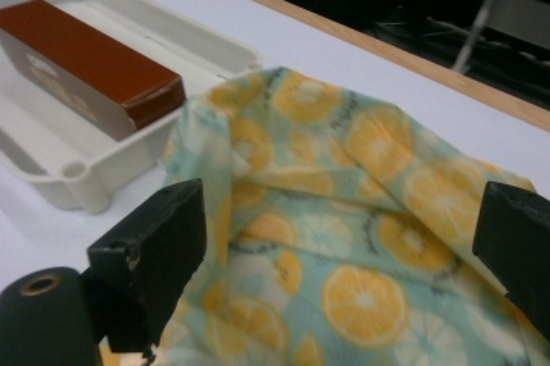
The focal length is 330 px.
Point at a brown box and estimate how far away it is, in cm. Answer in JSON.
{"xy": [110, 83], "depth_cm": 22.4}
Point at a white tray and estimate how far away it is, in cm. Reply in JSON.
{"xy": [58, 153], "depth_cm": 25.4}
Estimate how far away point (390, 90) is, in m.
0.355
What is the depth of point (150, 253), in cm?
6.8
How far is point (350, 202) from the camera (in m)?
0.231
